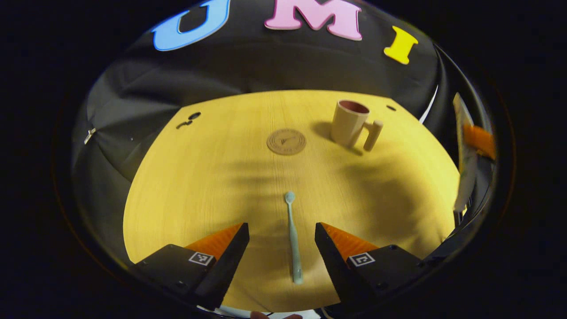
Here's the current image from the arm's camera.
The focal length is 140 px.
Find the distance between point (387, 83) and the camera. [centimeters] That's 47.1cm.
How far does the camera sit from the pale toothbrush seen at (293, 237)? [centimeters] Roughly 18.5cm.
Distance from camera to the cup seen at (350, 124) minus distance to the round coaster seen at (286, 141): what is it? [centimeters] Around -6.6cm, I think.
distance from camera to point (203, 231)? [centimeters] About 18.5cm.
